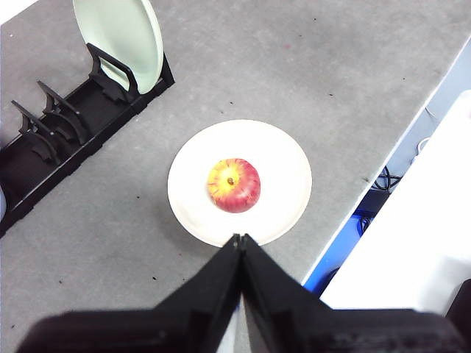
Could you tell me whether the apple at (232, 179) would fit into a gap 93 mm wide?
Yes.
